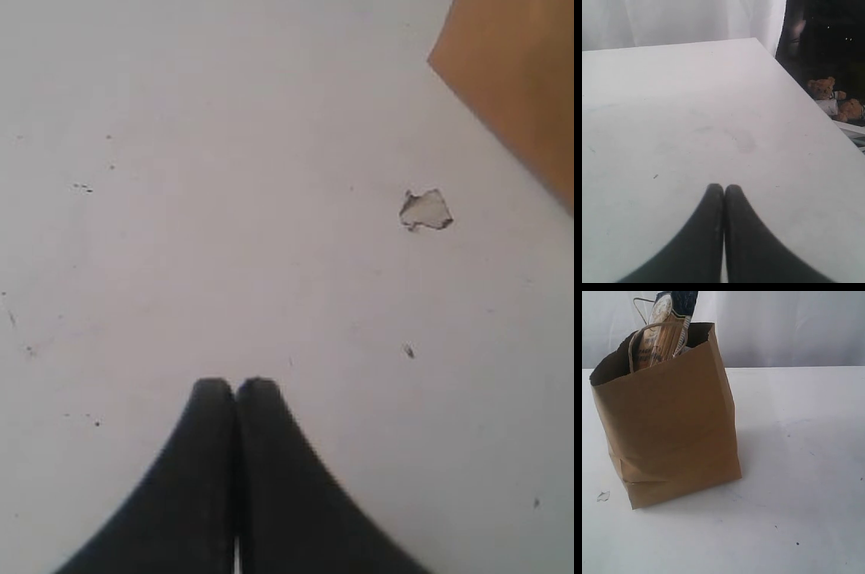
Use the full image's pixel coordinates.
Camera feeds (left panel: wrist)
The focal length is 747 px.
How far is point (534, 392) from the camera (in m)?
0.25
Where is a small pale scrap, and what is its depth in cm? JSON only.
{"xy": [427, 212], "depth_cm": 30.0}
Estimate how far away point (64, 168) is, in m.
0.32
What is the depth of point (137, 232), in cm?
29.4
